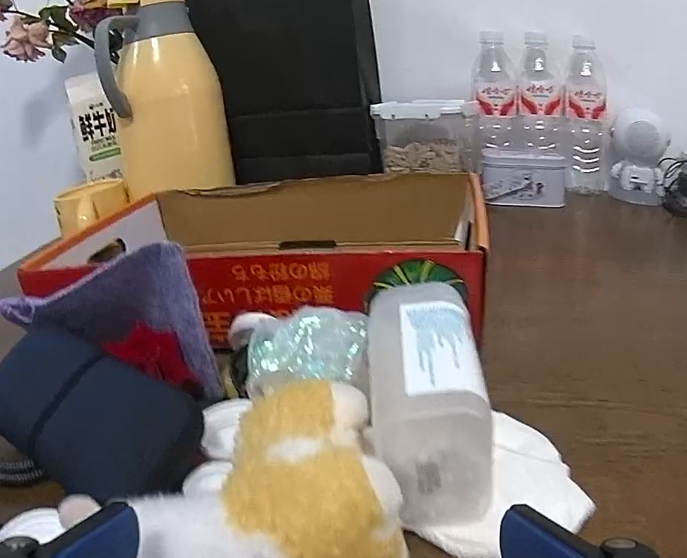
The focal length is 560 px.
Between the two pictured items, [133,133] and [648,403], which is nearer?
[648,403]

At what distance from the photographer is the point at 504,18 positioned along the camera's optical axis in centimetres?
71.9

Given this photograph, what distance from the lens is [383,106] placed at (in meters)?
0.68

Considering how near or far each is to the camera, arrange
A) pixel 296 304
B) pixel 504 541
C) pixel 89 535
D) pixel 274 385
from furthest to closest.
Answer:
1. pixel 296 304
2. pixel 274 385
3. pixel 504 541
4. pixel 89 535

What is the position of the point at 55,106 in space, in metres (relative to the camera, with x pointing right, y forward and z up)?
(-0.545, 0.942, 0.355)

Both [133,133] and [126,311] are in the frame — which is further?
[133,133]

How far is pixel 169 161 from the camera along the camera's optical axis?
2.133 ft

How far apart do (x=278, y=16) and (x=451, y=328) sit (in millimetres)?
624

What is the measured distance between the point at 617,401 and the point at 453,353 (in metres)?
0.15

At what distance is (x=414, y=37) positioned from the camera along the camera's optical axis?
30.06 inches

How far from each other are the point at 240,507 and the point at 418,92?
29.06 inches

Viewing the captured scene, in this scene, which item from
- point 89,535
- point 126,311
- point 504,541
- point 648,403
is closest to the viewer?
point 89,535

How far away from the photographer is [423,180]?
20.51 inches

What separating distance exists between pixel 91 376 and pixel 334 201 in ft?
1.10

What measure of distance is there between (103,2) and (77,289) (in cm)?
54.9

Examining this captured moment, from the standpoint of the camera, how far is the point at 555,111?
701 millimetres

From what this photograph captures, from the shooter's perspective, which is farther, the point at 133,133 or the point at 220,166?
the point at 220,166

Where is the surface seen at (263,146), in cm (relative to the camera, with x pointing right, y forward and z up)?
(-10.9, 76.4, 18.8)

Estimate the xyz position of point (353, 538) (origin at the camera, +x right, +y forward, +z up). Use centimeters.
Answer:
(0.3, 15.3, -7.7)

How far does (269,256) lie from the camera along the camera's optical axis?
32.5cm

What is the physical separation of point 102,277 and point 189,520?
0.567 ft

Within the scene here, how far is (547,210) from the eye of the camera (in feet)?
2.16

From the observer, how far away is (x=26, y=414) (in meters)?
0.24
